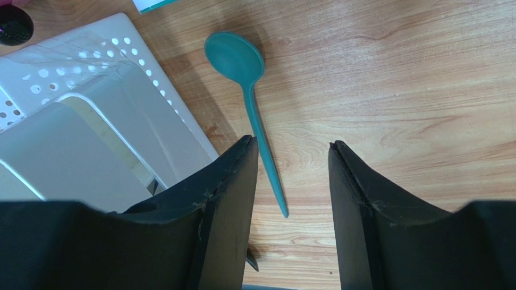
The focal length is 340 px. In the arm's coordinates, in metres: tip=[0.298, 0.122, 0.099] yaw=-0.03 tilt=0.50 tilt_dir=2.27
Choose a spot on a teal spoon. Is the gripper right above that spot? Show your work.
Teal spoon: pixel (233, 54)
Spot straight below the gripper: (339, 66)
Error right in the picture ≈ -0.069 m
Error up in the picture ≈ 0.005 m
Picture right, in the arm's axes = (cos(yaw), sin(yaw)) = (cos(-0.03), sin(-0.03)) = (1.000, -0.030)
Picture up, in the arm's axes = (-sin(yaw), cos(yaw)) = (0.030, 1.000)
Move = error right * picture right + error up * picture up = -0.069 * (1.000, -0.030) + 0.005 * (0.030, 1.000) = (-0.069, 0.007) m
Target = tip + move = (0.298, 0.122) + (-0.069, 0.007) = (0.229, 0.129) m
Distance to move = sqrt((-0.069)^2 + 0.007^2) = 0.069 m
Lined up (within 0.02 m)? 0.069 >= 0.02, so no
